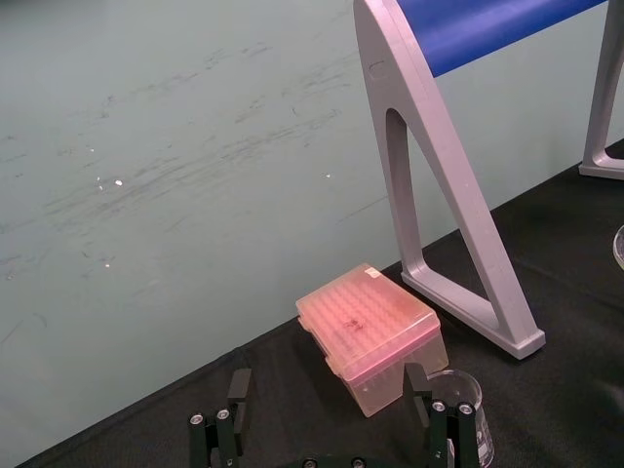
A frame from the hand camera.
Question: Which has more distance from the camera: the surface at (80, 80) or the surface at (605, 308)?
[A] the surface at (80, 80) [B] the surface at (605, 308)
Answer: A

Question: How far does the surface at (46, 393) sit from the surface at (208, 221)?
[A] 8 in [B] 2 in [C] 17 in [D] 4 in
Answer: C

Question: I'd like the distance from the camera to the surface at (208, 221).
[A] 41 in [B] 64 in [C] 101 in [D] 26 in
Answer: D

